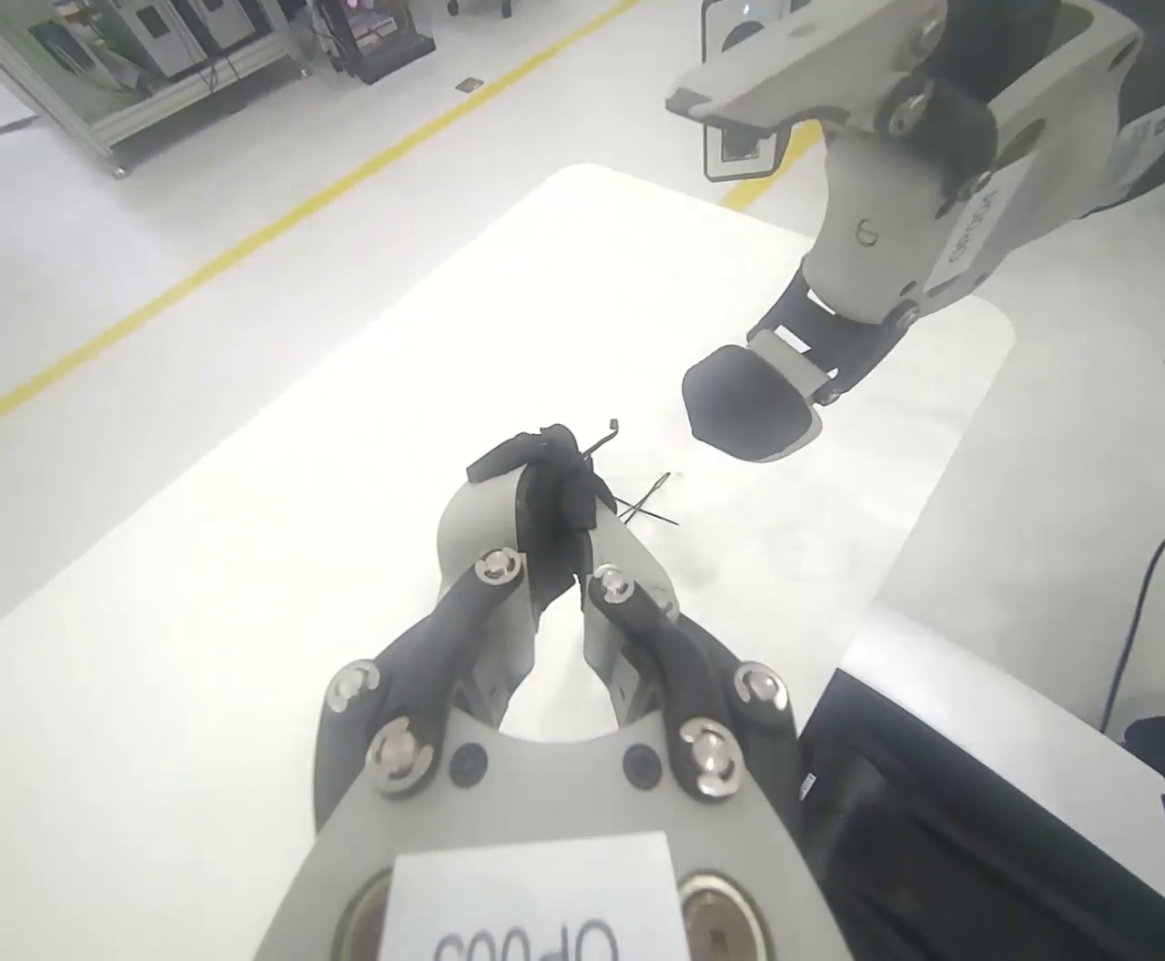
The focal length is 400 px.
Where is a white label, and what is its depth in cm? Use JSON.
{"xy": [531, 901], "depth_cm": 4.7}
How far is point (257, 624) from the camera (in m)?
0.357
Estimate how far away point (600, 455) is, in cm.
39.7
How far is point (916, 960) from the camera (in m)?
0.442
